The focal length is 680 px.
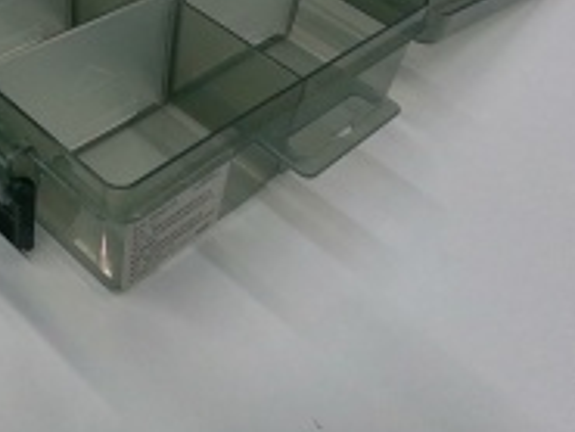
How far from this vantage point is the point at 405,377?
0.173 meters

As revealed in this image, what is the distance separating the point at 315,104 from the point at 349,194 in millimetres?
41

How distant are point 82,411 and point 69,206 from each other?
4.7 cm

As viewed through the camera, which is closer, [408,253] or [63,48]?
[63,48]

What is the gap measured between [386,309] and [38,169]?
0.320 ft

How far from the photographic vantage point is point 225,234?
19.0 cm

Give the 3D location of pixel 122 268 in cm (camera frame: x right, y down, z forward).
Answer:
(-4.0, 1.3, 16.0)

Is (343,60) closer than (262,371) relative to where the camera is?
No

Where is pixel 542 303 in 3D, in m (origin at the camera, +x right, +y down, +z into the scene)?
(0.071, 0.025, 0.199)

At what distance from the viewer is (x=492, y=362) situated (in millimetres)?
182

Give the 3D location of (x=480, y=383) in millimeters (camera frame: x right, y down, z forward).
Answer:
(48, 42, 177)

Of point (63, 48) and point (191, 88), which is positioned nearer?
point (63, 48)

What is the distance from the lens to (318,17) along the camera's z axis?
0.804ft

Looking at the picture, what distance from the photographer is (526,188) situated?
231 millimetres

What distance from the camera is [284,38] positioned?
0.255 m

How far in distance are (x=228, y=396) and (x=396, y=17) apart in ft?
0.433

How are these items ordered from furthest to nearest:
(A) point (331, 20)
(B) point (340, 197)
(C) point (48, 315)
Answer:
1. (A) point (331, 20)
2. (B) point (340, 197)
3. (C) point (48, 315)

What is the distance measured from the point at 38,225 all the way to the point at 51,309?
2.7 cm

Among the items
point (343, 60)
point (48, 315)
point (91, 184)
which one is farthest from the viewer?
point (343, 60)

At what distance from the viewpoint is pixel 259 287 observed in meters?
0.181

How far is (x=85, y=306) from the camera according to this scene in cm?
16.6

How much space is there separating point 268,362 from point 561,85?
0.576 ft

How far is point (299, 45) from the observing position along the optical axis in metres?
0.255
